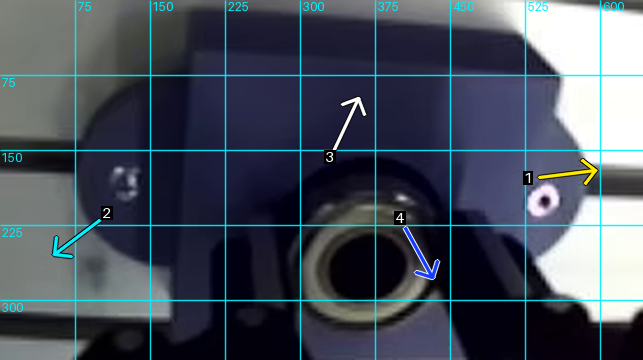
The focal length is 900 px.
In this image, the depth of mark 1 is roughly 22.7 centimetres.
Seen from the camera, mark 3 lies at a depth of 17.2 centimetres.
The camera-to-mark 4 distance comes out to 18.2 centimetres.
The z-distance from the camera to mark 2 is 20.8 centimetres.
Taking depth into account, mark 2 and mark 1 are 13.9 centimetres apart.
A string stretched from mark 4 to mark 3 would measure 4.0 centimetres.
